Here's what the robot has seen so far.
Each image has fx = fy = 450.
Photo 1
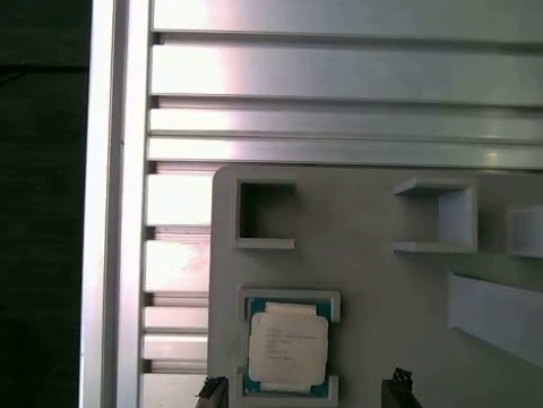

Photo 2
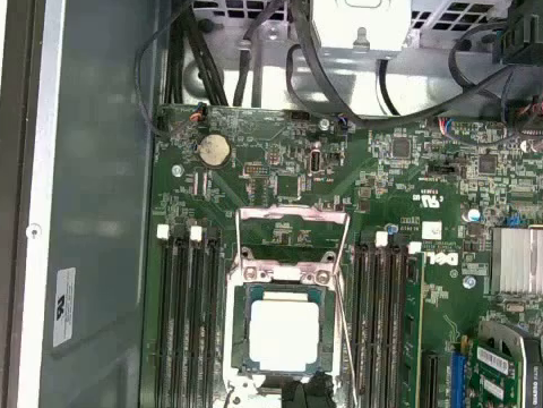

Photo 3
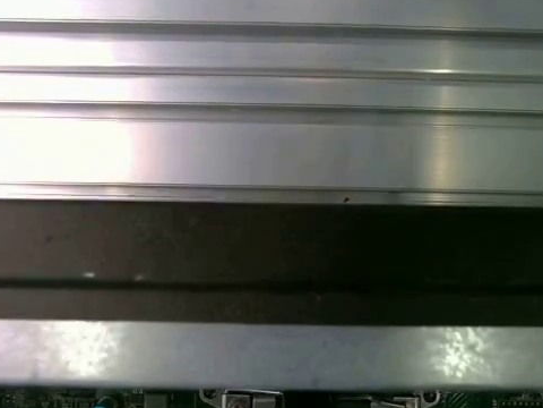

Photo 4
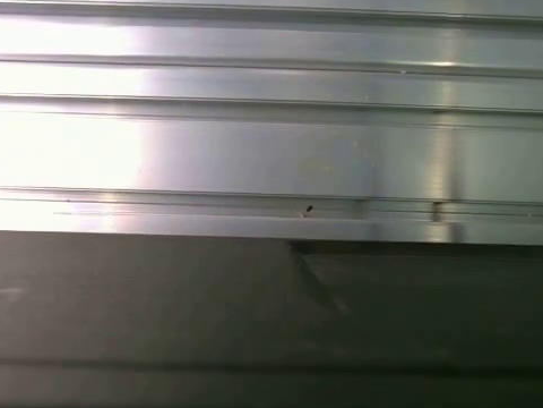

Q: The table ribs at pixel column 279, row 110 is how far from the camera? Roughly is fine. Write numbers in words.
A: Eight inches
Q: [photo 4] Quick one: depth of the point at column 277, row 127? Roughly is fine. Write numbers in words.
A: Eight inches
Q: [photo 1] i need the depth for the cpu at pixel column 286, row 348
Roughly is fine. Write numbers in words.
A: Ten inches
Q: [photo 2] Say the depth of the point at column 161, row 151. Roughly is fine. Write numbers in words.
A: Twelve inches
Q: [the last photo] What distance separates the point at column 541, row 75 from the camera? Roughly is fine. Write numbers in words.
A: Eight inches
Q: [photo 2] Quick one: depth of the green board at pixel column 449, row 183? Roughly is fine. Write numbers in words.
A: Twelve inches
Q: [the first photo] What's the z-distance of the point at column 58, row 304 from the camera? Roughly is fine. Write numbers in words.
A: Forty-three inches
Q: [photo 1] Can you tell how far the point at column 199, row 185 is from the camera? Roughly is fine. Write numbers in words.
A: Eleven inches
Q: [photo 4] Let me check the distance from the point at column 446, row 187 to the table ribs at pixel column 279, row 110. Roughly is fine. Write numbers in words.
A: Three inches
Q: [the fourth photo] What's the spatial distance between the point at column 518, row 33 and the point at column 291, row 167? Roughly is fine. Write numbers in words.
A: Four inches
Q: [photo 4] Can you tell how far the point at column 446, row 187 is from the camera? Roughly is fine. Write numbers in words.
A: Eight inches
